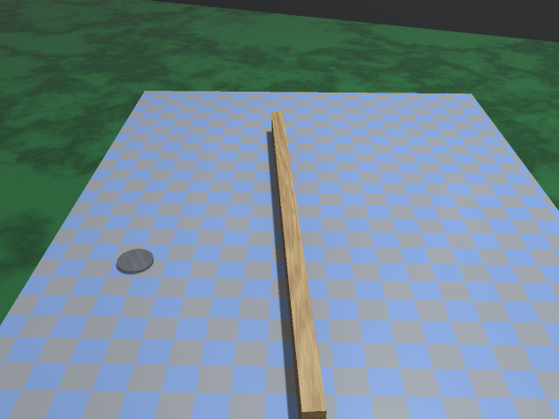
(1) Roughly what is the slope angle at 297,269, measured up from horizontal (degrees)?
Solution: 0
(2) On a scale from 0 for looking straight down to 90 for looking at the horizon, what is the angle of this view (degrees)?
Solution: 57
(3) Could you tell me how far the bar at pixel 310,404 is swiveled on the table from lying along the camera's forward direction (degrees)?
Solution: 3
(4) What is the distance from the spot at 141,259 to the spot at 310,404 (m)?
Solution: 0.132
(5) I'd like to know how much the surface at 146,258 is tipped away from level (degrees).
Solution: 1
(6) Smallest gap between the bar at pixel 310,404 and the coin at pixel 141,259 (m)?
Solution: 0.069
